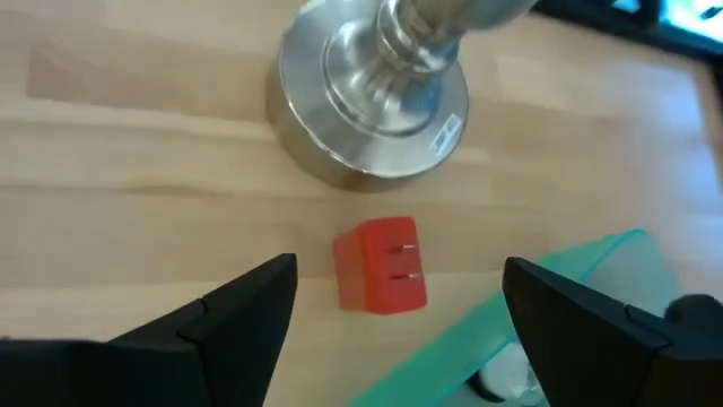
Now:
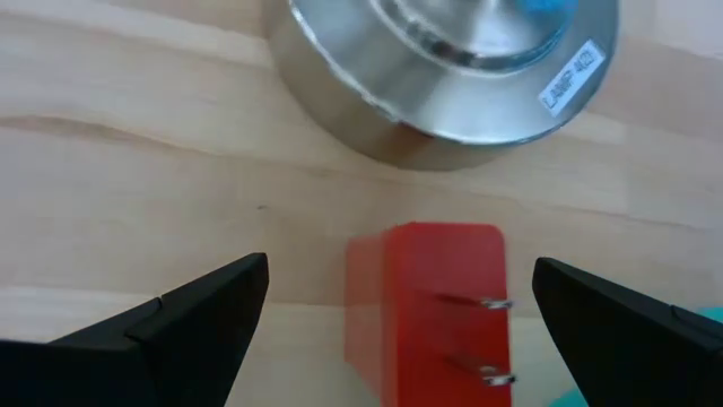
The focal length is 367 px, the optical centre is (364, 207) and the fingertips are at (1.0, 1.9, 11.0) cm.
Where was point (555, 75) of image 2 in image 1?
[436, 134]
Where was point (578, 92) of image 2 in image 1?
[450, 141]
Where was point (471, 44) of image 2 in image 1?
[387, 126]
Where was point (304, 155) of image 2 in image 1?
[300, 191]
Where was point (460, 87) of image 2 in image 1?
[385, 147]
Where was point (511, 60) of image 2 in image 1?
[411, 131]
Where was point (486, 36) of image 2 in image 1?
[395, 122]
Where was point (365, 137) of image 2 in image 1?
[336, 178]
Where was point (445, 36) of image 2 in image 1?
[374, 123]
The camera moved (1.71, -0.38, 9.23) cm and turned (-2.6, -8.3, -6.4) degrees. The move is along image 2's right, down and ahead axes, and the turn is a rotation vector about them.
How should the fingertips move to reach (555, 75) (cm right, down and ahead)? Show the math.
Same point in image 1: (436, 134)
Lens distortion: small
With the camera's turn undone = (436, 134) rotated by (2.6, 8.3, 6.4) degrees = (503, 125)
Shift in x = 503 - 555 = -52 px
Pixels from centre = 503 - 364 = 139 px
Depth = (focal length * move right - pixels from centre * move ahead) / shift = (367 * 1.71 - 139 * 9.23) / (-52) = (627.57 - 1282.97) / (-52) = -655.4 / (-52) = 12.6 cm
Right of the camera = (x - centre x) * depth / focal length = (555 - 364) * 12.6 / 367 = 6.6 cm
Down from the camera = (y - centre y) * depth / focal length = (75 - 207) * 12.6 / 367 = -4.5 cm
Offset = (right, down, depth) - fingertips = (6.6, -4.5, 12.6) - (1.0, 1.9, 11.0) = (5.6, -6.4, 1.6) cm
Between the fingers? no
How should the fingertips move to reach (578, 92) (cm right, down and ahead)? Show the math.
Same point in image 1: (450, 141)
Lens distortion: small
With the camera's turn undone = (450, 141) rotated by (2.6, 8.3, 6.4) degrees = (518, 134)
Shift in x = 518 - 578 = -60 px
Pixels from centre = 518 - 364 = 154 px
Depth = (focal length * move right - pixels from centre * move ahead) / shift = (367 * 1.71 - 154 * 9.23) / (-60) = (627.57 - 1421.42) / (-60) = -793.85 / (-60) = 13.2 cm
Right of the camera = (x - centre x) * depth / focal length = (578 - 364) * 13.2 / 367 = 7.7 cm
Down from the camera = (y - centre y) * depth / focal length = (92 - 207) * 13.2 / 367 = -4.1 cm
Offset = (right, down, depth) - fingertips = (7.7, -4.1, 13.2) - (1.0, 1.9, 11.0) = (6.7, -6.0, 2.2) cm
Between the fingers? no
